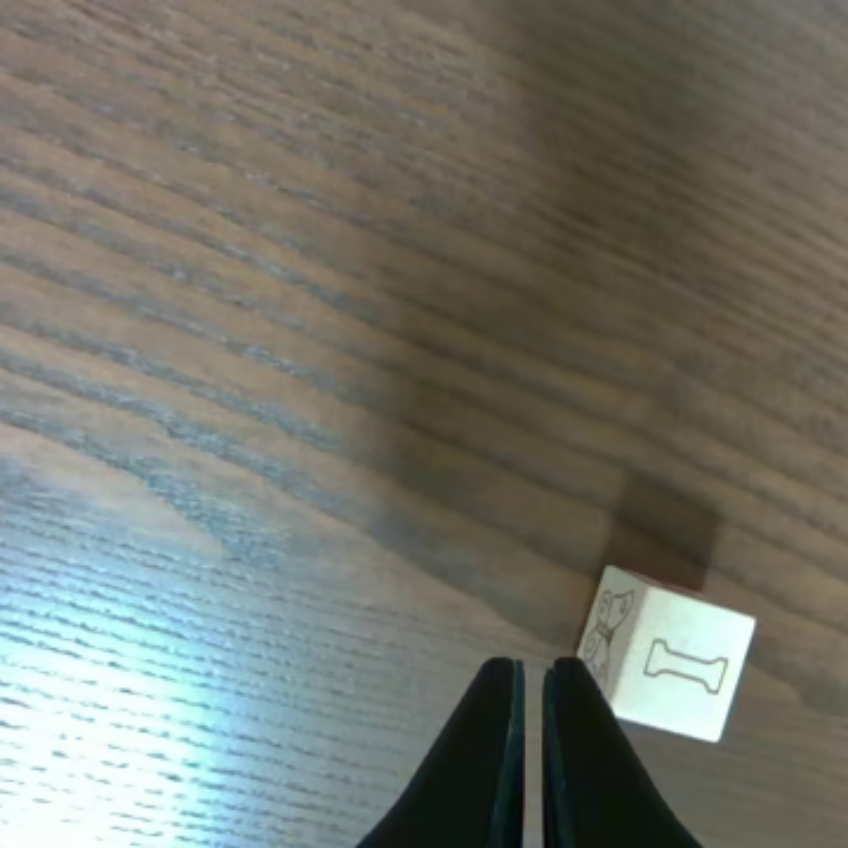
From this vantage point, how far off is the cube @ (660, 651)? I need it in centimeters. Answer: Roughly 17 centimeters.
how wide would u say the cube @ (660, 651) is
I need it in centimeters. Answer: Roughly 4 centimeters.
